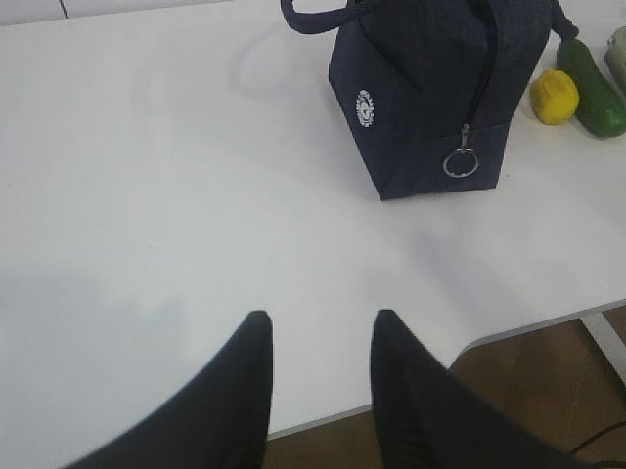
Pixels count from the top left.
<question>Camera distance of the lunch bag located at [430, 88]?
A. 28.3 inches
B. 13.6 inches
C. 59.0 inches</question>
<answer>B</answer>
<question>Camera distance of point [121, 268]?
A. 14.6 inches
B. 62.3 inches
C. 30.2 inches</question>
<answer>A</answer>
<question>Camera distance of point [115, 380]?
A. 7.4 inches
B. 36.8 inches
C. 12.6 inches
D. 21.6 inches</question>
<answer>C</answer>
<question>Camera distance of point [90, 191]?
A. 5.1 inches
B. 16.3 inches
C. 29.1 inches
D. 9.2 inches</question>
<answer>B</answer>
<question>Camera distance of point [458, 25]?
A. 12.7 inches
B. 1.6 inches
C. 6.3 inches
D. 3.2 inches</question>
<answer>A</answer>
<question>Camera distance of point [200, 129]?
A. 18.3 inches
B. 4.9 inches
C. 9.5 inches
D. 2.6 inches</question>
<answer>A</answer>
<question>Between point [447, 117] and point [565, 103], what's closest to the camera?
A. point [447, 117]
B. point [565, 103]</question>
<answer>A</answer>
